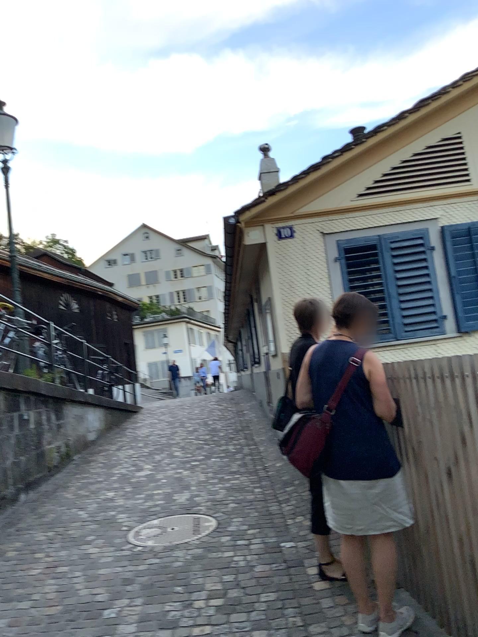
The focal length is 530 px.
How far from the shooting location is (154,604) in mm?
2980

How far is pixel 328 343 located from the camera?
264cm

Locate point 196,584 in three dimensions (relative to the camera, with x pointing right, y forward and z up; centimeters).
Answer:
(-25, 318, -164)

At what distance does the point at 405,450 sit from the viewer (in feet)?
8.05

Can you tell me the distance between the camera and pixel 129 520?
449 cm

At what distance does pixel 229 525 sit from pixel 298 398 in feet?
6.56

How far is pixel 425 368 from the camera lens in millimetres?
2199

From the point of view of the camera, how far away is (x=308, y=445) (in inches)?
98.0

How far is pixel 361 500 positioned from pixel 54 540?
2.77 metres

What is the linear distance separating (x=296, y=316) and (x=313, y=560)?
1575mm

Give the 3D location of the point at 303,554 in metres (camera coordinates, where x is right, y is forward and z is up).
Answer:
(0.43, 3.49, -1.61)

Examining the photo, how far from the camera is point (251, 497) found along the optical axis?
16.0ft

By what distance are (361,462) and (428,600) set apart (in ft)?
2.28

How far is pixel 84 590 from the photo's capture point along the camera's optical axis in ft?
10.7

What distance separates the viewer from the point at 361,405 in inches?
98.3

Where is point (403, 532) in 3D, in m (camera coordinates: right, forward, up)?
(0.82, 2.63, -1.10)
